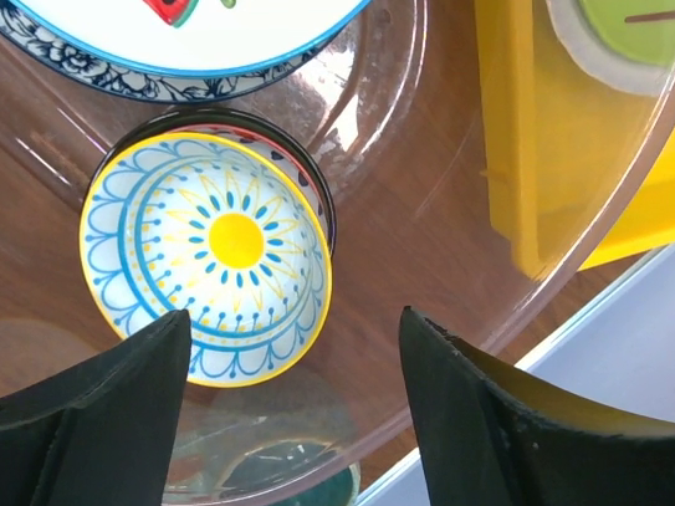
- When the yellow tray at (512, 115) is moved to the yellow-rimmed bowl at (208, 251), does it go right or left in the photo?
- Left.
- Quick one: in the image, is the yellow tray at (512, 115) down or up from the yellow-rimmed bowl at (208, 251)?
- Up.
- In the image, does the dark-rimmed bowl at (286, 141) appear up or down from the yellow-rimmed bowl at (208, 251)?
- Up.
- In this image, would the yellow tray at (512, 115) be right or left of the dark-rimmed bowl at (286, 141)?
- Right.
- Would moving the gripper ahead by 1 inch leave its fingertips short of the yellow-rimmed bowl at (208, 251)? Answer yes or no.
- Yes.
